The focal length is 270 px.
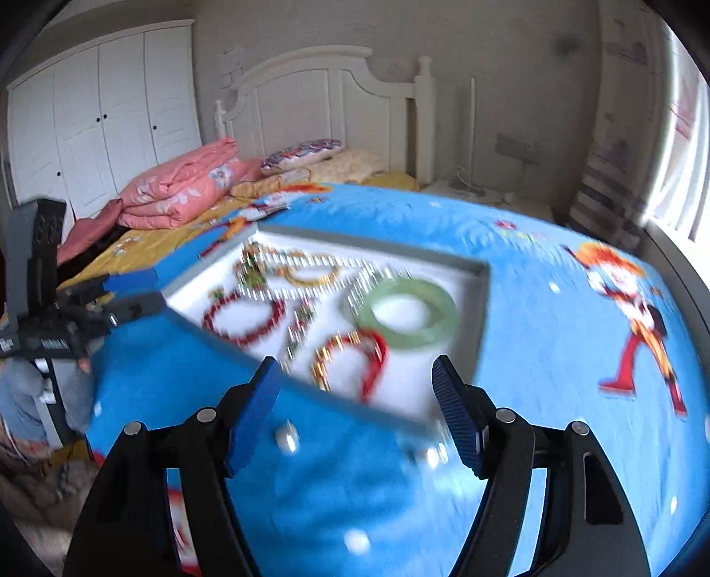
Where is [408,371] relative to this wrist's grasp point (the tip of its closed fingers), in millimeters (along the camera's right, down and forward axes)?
(36, 19, 58)

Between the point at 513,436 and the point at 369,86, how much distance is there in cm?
130.9

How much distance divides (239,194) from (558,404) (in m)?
1.262

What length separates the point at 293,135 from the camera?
131.1 centimetres

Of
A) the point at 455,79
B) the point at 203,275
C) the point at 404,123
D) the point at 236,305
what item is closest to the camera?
the point at 236,305

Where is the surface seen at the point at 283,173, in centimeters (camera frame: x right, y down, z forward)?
(-29.6, -48.1, 99.7)

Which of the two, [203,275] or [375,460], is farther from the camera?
[203,275]

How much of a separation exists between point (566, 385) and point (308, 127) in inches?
58.84

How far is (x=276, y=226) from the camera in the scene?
1.083ft

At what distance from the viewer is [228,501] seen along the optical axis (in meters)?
0.043

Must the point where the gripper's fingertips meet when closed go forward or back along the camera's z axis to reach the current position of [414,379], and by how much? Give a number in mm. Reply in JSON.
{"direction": "forward", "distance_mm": 53}

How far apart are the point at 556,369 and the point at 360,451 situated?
0.165 metres

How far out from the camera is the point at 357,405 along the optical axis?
0.474 ft

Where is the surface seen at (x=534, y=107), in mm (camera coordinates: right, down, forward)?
(666, -700, 686)

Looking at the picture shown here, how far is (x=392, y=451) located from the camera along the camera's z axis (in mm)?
144

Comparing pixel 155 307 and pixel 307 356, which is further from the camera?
pixel 307 356

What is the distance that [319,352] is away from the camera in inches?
7.96

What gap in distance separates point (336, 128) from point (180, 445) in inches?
55.18

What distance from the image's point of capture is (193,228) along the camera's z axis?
0.875m

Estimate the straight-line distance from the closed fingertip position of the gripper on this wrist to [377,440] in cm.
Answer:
5.9

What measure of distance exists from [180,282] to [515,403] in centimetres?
32.8

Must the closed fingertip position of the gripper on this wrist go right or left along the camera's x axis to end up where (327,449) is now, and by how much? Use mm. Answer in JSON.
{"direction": "left", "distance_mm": 19}

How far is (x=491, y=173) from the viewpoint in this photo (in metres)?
0.943

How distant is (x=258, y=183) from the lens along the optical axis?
1041mm

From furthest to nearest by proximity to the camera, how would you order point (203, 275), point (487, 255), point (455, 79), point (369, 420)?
point (455, 79) > point (487, 255) > point (203, 275) > point (369, 420)

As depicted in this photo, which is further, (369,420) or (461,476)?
(369,420)

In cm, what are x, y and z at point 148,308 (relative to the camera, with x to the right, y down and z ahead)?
(-13.6, 1.0, 14.0)
